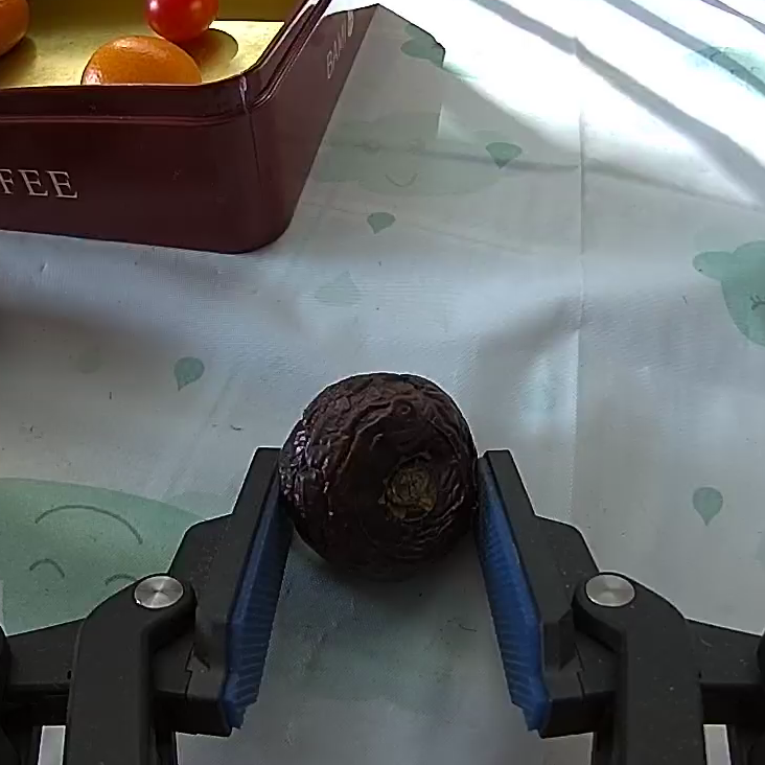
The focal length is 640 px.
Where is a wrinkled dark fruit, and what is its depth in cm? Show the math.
Location: (374, 476)
Opposite edges: (379, 373), (379, 576)
Span in the image = 576 − 373 = 203 px
True span ≈ 3.6 cm
Depth = focal length × true span / span in the image = 640 × 3.6 / 203 = 11.3 cm
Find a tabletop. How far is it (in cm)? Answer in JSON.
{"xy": [595, 278], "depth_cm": 16.4}
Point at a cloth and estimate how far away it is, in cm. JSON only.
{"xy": [750, 99], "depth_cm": 23.2}
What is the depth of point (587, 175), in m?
0.193
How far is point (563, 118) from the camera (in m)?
0.213
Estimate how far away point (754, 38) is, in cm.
27.3
